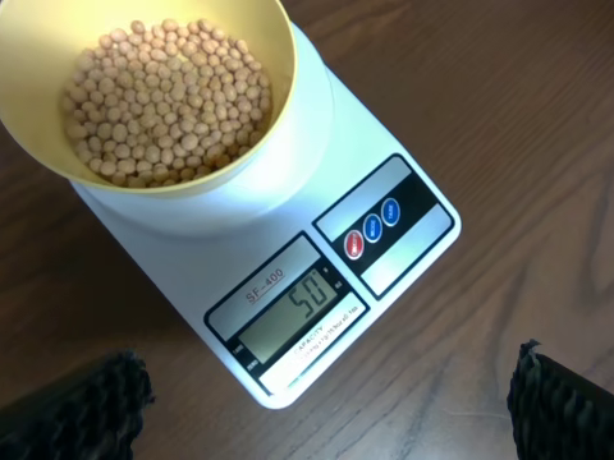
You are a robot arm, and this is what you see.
What is the maximum extent of the display at (308, 298)? Use a full sentence.

The estimate for the length of the display at (308, 298) is 5.1 centimeters.

Quick check: the display at (308, 298) wider than 3 centimeters? Reply YES or NO.

NO

Find the depth of the red button at (353, 240). Use a full sentence.

The red button at (353, 240) is at a depth of 22.8 centimeters.

What's the camera's distance to the display at (308, 298)? Use a full sentence.

Judging by eye, the display at (308, 298) is 21.7 centimeters from the camera.

